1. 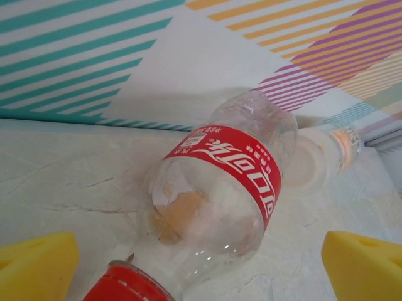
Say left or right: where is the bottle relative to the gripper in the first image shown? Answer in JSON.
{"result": "right"}
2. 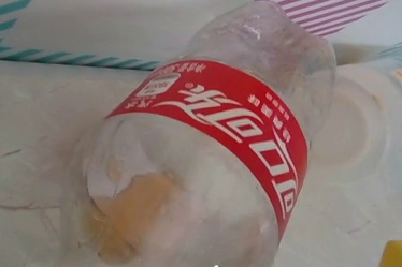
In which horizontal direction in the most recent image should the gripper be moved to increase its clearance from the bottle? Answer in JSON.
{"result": "left"}
